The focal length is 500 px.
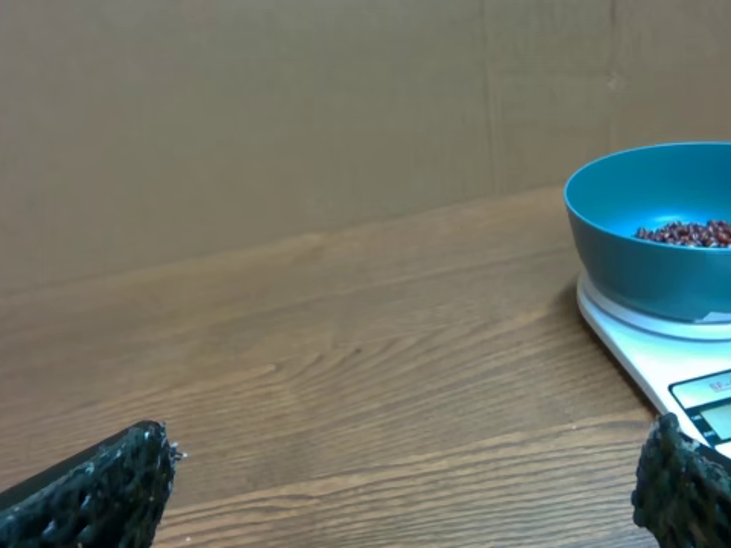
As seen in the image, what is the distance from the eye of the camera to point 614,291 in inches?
11.96

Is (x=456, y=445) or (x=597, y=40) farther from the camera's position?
(x=597, y=40)

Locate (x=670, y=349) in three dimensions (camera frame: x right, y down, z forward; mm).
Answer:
(190, 47, 289)

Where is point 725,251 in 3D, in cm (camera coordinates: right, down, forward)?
(18.4, -1.1, 23.5)

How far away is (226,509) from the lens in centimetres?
29.8

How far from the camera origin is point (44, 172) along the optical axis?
0.589m

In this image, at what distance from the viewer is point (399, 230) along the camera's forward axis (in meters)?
0.581

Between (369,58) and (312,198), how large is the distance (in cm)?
17.3

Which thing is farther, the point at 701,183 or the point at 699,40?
the point at 699,40

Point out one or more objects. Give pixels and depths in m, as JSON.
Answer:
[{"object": "beans", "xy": [707, 233], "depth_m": 0.325}]

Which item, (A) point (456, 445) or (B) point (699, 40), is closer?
(A) point (456, 445)

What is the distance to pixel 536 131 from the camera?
0.573 meters

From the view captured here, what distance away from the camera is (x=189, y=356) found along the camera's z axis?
44.7 cm

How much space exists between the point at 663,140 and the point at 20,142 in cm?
74.3

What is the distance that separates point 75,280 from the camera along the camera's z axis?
65.3 cm

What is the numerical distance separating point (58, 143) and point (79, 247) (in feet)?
0.416

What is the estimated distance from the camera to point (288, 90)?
54.8 cm

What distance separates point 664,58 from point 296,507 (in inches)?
23.38
